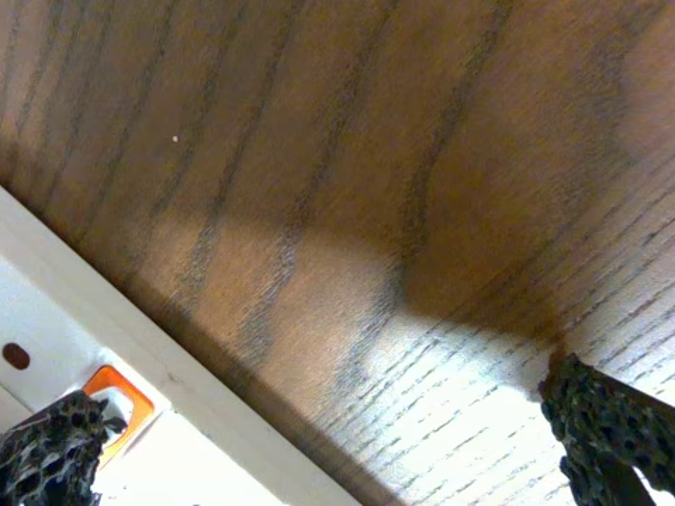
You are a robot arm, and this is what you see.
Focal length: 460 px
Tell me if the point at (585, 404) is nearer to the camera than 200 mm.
Yes
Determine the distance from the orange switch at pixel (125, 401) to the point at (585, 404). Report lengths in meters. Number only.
0.09
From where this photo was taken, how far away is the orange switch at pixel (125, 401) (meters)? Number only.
0.10
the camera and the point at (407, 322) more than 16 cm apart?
No
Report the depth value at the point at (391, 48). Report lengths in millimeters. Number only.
87
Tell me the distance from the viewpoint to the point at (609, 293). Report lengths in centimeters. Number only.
9
